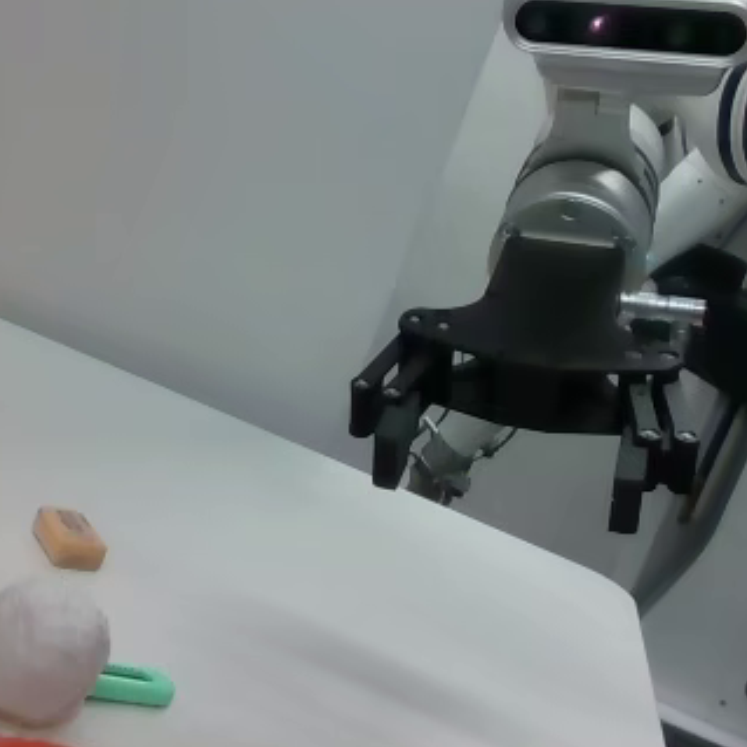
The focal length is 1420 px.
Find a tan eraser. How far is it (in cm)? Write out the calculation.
Location: (71, 542)
Edge pixels: (45, 508), (91, 570)
Size in the image = sqrt((91 - 45)^2 + (570 - 508)^2) = 77 px
True size: about 3.5 cm
Depth = focal length * true size / size in the image = 1420 * 3.5 / 77 = 64.5 cm
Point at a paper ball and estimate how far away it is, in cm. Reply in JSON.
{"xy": [36, 649], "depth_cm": 44.3}
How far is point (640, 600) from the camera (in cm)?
215.5
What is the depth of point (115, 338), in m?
0.969
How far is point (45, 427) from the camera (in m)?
0.761
